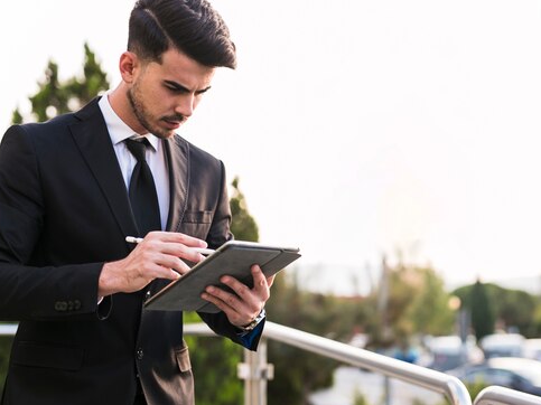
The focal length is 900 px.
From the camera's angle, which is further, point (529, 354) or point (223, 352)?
point (529, 354)

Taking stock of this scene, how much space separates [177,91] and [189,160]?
0.65 feet

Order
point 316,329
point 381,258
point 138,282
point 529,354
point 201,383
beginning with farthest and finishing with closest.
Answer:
point 529,354 > point 381,258 > point 316,329 > point 201,383 > point 138,282

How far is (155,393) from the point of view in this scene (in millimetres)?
1671

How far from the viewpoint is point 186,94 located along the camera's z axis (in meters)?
1.73

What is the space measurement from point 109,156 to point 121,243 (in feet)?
0.57

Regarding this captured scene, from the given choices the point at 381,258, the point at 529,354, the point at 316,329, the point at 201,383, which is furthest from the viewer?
the point at 529,354

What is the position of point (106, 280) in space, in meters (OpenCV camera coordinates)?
(-0.28, 0.13, 1.53)

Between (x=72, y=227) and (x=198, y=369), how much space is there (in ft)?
14.1

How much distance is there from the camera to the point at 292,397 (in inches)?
805

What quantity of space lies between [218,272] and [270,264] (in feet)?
0.34

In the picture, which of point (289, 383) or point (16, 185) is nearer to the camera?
point (16, 185)

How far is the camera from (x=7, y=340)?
235 inches

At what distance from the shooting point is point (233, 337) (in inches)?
72.2

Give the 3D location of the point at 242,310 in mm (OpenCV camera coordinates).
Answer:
(-52, 200, 1659)

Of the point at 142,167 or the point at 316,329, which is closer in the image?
the point at 142,167

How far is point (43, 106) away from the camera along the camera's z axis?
648cm

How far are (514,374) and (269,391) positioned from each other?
2346 cm

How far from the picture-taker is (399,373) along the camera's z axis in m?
2.15

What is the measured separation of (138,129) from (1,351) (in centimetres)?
460

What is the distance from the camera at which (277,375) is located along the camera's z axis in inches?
787

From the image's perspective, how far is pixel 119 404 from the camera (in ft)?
5.34

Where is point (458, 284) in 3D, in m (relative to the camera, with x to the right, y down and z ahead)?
(12.95, 5.67, 61.37)
